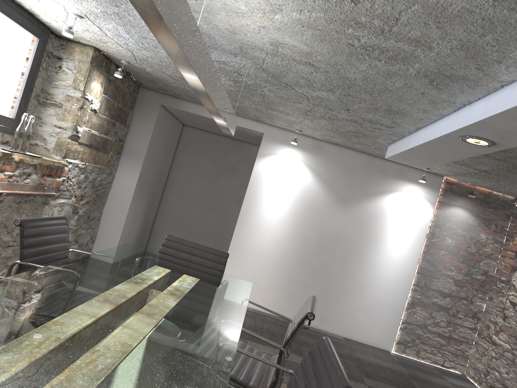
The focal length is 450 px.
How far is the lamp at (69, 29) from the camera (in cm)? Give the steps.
Edges: (77, 14), (66, 37)
True size ≈ 18.3 cm
Apparent size = √((77 − 66)² + (37 − 14)²) = 25 px
Distance from the camera = focal length × true size ÷ apparent size = 450 × 18.3 ÷ 25 = 329.4 cm
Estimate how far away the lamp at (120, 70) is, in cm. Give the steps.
Edges: (123, 60), (117, 78)
True size ≈ 17.7 cm
Apparent size = √((123 − 117)² + (78 − 60)²) = 19 px
Distance from the camera = focal length × true size ÷ apparent size = 450 × 17.7 ÷ 19 = 419.2 cm
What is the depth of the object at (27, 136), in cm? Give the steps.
Edges: (32, 115), (24, 152)
True size ≈ 29.4 cm
Apparent size = √((32 − 24)² + (152 − 115)²) = 38 px
Distance from the camera = focal length × true size ÷ apparent size = 450 × 29.4 ÷ 38 = 348.2 cm
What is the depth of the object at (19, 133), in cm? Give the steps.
Edges: (25, 112), (14, 149)
True size ≈ 29.0 cm
Apparent size = √((25 − 14)² + (149 − 112)²) = 39 px
Distance from the camera = focal length × true size ÷ apparent size = 450 × 29.0 ÷ 39 = 334.6 cm
